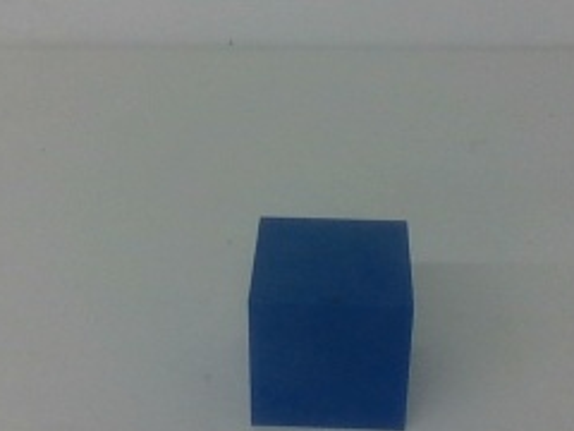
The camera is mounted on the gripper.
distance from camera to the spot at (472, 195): 48.2 cm
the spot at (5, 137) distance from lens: 53.7 cm
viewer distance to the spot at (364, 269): 33.8 cm
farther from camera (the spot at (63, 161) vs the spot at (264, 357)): the spot at (63, 161)
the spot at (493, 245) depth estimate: 44.5 cm
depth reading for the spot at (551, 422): 35.3 cm
